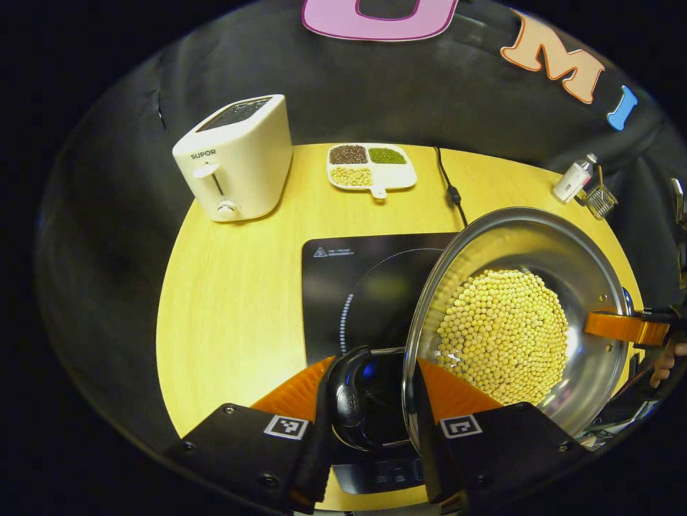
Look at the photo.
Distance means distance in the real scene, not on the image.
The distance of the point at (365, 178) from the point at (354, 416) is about three hundred fifty-seven millimetres.
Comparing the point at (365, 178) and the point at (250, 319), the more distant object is the point at (365, 178).
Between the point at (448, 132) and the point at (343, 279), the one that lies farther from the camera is the point at (448, 132).
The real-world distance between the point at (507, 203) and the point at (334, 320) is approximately four hundred ten millimetres.
